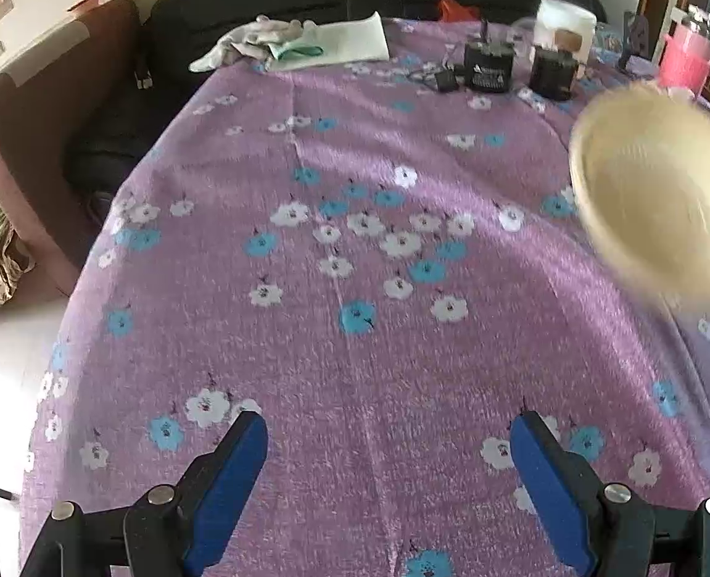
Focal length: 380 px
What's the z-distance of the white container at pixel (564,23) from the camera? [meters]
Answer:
0.361 meters.
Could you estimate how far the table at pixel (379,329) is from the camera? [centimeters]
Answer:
22.0 centimeters.
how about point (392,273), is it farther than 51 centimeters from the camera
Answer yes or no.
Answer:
No.
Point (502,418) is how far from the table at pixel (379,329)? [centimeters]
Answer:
8.6 centimeters.
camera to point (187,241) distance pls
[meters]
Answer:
0.272 meters.
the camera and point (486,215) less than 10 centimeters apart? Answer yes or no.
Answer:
No.
